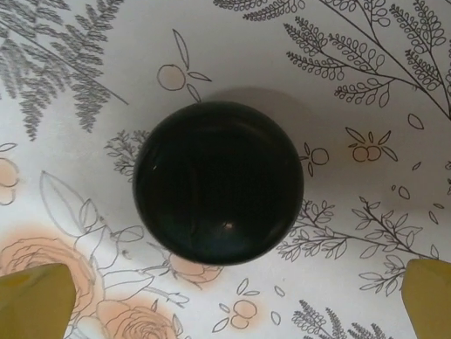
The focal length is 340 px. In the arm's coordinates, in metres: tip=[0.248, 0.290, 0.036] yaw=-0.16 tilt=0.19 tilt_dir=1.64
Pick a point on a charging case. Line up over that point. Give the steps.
Charging case: pixel (218, 183)
Where the gripper would land: (239, 260)
Gap right in the image ≈ -0.006 m
Gap up in the image ≈ 0.024 m
Image right, in the arm's axes = (cos(yaw), sin(yaw)) = (cos(-0.16), sin(-0.16)) = (0.987, -0.159)
Image up, in the arm's axes = (-sin(yaw), cos(yaw)) = (0.159, 0.987)
Move = gap right * image right + gap up * image up = -0.006 * (0.987, -0.159) + 0.024 * (0.159, 0.987) = (-0.002, 0.025) m
New position = tip + move = (0.248, 0.290) + (-0.002, 0.025) = (0.246, 0.315) m
Distance to move = sqrt((-0.002)^2 + 0.025^2) = 0.025 m
Already lined up (within 0.02 m)? 0.025 >= 0.02, so no
